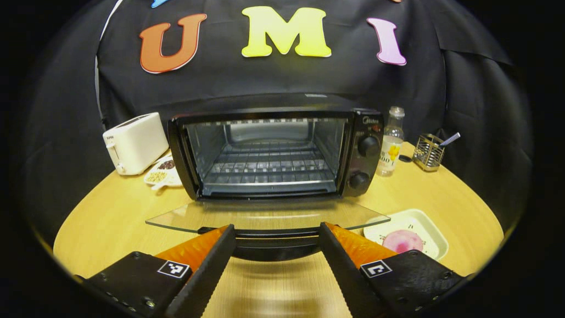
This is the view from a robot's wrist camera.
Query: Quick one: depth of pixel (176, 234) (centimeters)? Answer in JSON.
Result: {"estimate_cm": 23.4}
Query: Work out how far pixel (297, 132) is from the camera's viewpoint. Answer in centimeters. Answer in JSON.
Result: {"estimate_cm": 47.8}
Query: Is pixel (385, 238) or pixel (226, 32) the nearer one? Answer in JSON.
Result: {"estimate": "pixel (385, 238)"}
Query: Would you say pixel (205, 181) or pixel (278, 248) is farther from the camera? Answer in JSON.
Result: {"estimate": "pixel (205, 181)"}
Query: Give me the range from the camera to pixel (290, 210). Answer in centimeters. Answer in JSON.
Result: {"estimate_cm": 30.3}
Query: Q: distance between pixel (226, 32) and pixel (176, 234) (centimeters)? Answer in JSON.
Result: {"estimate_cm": 72.5}
